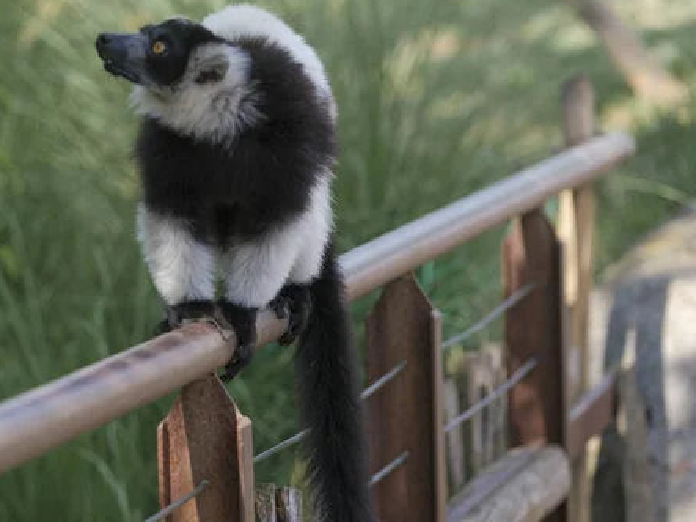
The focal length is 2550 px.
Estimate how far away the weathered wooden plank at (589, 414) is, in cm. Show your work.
Endpoints: (616, 369), (572, 459)
True size ≈ 25.7 cm
Apparent size = √((616 − 572)² + (459 − 369)²) = 100 px
Distance from the camera = focal length × true size ÷ apparent size = 2550 × 25.7 ÷ 100 = 655.4 cm
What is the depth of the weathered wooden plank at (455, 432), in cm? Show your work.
Endpoints: (450, 377), (458, 489)
True size ≈ 25.4 cm
Apparent size = √((458 − 450)² + (489 − 377)²) = 112 px
Distance from the camera = focal length × true size ÷ apparent size = 2550 × 25.4 ÷ 112 = 578.3 cm
